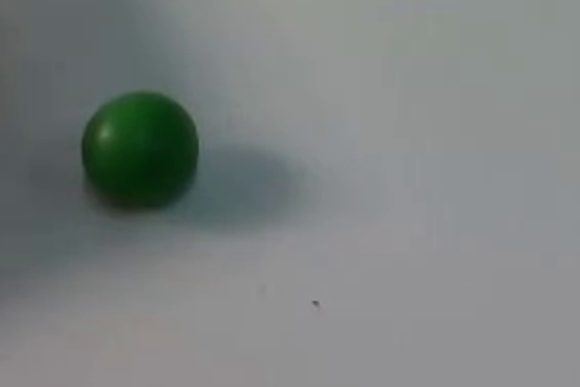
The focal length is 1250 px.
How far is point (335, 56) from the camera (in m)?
0.54
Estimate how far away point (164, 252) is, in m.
0.47
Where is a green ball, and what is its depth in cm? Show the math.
Position in the image: (142, 138)
Endpoints: (83, 149), (197, 149)
Span in pixels = 197 - 83 = 114 px
Real span ≈ 4.2 cm
Depth = focal length × real span / span in pixels = 1250 × 4.2 / 114 = 46.1 cm
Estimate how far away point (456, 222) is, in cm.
47.5
